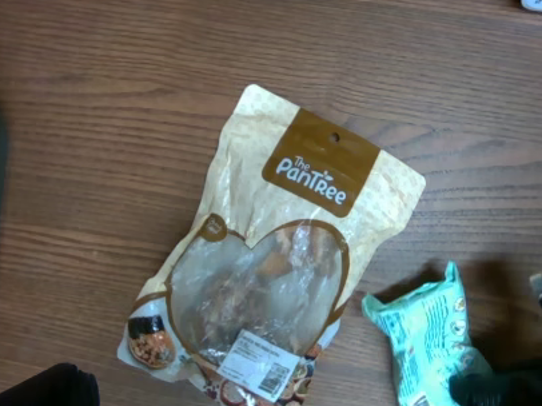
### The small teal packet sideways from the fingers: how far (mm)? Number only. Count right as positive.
89

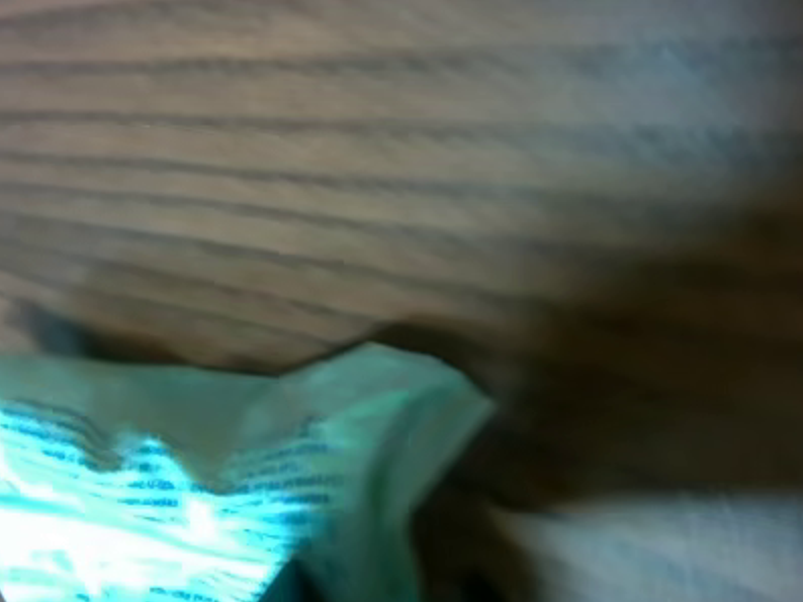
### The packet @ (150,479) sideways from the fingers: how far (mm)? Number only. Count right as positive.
-40

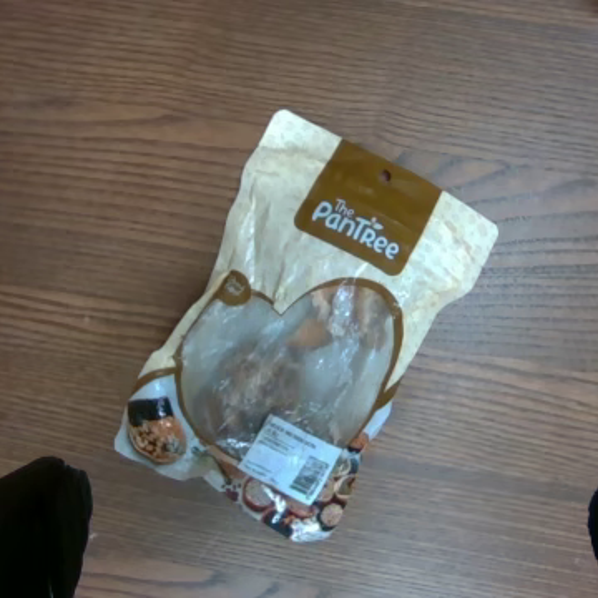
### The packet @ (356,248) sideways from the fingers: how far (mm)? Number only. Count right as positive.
13

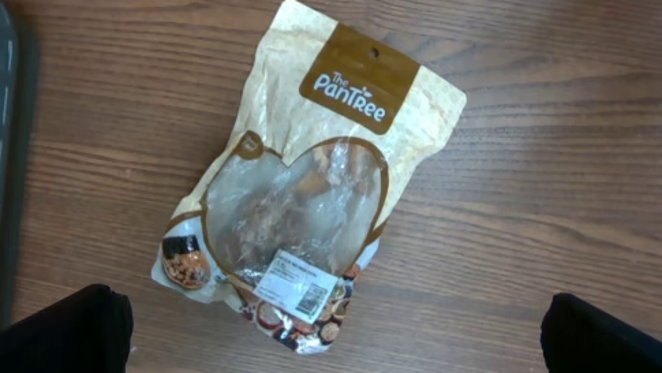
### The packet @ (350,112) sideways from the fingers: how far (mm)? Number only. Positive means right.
13

